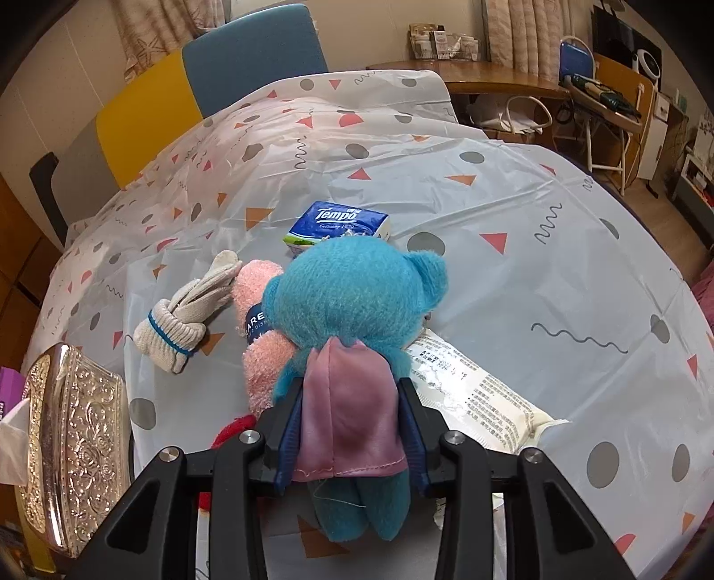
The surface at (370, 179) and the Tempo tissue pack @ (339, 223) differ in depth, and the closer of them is the Tempo tissue pack @ (339, 223).
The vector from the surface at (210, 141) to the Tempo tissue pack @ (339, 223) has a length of 15.0in.
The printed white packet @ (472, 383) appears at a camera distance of 4.9in.
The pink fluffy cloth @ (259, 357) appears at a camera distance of 5.4in.
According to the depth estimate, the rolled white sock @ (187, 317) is 7.6in from the camera.
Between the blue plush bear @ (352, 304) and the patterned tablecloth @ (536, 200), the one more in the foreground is the blue plush bear.
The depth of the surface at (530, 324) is 6.3in.
